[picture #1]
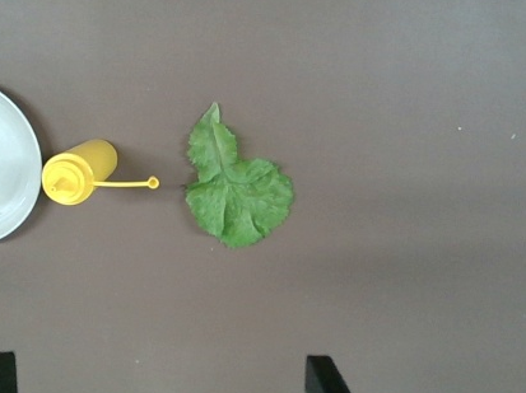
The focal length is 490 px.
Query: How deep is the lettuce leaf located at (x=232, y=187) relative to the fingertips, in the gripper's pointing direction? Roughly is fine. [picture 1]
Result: Around 41 centimetres forward.
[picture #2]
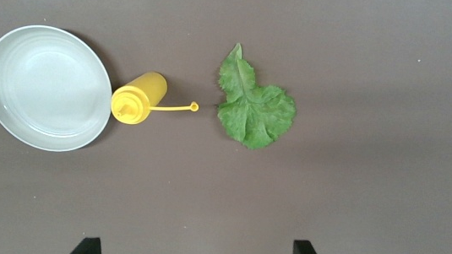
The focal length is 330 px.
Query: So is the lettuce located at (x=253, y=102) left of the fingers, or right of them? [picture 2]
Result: Going by the photo, right.
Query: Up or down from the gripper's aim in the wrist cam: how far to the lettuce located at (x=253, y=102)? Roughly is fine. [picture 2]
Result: Move 6 centimetres up.
